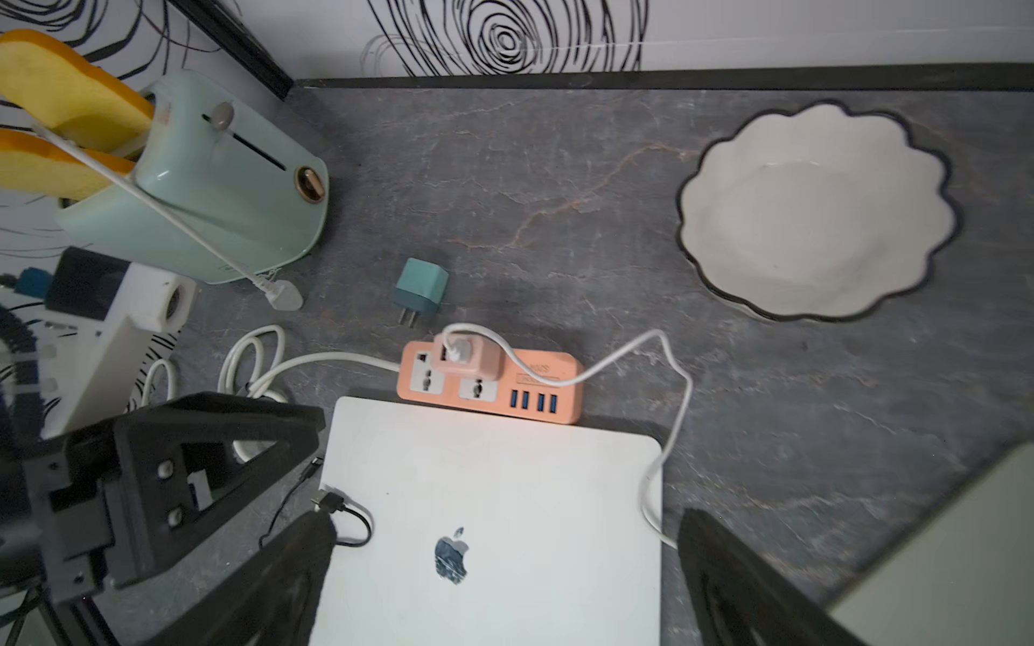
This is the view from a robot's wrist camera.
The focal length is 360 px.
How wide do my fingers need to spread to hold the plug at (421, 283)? 0.046 m
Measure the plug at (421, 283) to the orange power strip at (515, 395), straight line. 0.139 m
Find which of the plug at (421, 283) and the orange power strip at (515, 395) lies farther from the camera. the plug
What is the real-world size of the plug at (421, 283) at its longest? 0.067 m
